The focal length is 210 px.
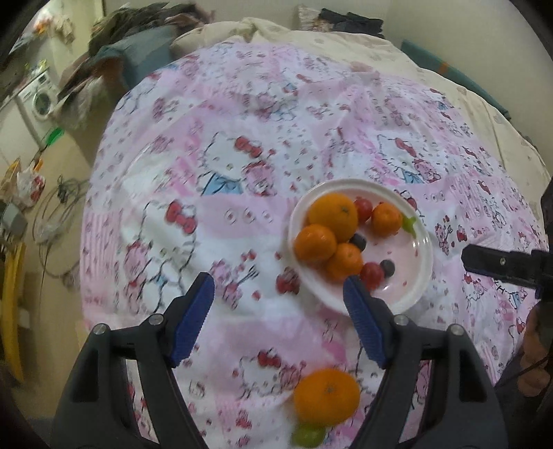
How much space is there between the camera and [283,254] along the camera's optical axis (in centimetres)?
23.9

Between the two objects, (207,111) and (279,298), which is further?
(207,111)

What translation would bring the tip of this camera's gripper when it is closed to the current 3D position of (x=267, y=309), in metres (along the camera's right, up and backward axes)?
(-0.010, -0.055, -0.075)

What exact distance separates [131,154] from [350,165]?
1.195 ft

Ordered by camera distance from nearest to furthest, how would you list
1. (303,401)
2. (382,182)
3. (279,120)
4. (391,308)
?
(303,401)
(391,308)
(382,182)
(279,120)

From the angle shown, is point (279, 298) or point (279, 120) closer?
point (279, 298)

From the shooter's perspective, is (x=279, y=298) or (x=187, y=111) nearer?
(x=279, y=298)

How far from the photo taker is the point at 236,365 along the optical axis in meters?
0.170

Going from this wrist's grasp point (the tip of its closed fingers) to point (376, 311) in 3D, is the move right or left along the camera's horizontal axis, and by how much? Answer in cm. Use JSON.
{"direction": "right", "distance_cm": 4.2}

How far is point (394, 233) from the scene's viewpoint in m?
0.260

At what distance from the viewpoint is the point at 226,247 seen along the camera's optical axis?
0.230 m

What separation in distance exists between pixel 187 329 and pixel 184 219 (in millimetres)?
179

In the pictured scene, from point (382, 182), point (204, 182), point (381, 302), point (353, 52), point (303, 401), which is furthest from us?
point (353, 52)

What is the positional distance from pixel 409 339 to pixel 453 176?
0.430m

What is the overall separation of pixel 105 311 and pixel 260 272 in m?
0.210

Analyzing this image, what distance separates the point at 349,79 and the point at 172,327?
0.590m

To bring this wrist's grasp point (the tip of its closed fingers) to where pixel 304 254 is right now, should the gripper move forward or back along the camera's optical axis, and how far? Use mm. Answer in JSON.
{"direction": "forward", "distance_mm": 83}

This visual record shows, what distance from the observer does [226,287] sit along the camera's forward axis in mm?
206

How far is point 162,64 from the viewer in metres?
0.389

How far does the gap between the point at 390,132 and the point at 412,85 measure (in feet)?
1.754

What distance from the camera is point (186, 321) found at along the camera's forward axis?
75mm

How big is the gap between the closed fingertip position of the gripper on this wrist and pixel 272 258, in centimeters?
10.4

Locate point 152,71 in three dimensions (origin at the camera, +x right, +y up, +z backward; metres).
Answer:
(-0.271, 0.324, -0.314)

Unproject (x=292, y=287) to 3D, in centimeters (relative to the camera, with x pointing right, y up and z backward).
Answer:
(1.6, -7.1, -22.2)

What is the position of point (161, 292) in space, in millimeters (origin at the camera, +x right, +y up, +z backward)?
(-119, -72, -187)

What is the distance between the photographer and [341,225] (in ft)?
0.749

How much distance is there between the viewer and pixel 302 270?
21.6 cm
